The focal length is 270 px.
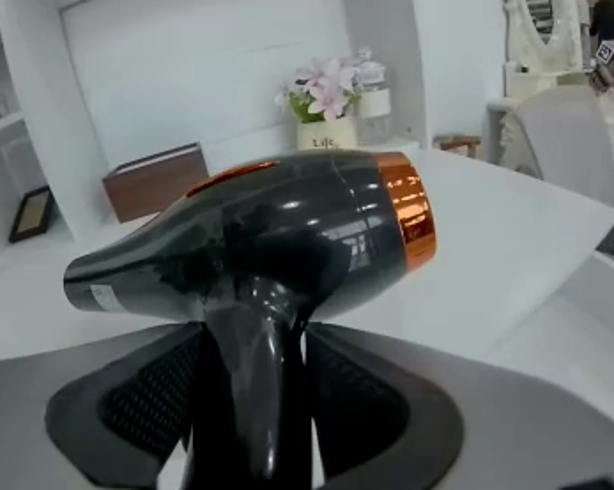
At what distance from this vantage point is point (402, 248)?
0.377 ft

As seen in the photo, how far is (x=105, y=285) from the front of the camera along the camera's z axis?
0.437 ft

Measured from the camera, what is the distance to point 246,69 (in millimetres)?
539

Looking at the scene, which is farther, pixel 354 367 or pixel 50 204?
pixel 50 204

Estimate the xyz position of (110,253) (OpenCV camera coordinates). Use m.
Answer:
(-0.112, 0.009, 0.129)

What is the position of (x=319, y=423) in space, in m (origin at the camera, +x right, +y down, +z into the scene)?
(0.007, 0.072, 0.102)

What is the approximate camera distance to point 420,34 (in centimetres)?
40.4

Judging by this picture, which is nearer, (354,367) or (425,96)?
(354,367)

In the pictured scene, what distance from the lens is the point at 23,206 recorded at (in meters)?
0.438

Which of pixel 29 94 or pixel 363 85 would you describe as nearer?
pixel 29 94

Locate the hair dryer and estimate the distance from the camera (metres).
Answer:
[268,220], 0.104 metres

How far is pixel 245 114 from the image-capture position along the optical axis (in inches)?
23.26

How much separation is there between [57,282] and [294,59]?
0.684 metres

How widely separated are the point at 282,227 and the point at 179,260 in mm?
51

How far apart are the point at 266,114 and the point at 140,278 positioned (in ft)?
1.959

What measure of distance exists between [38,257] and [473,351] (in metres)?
0.623

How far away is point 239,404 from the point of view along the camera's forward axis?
0.302ft

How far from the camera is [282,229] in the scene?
104mm
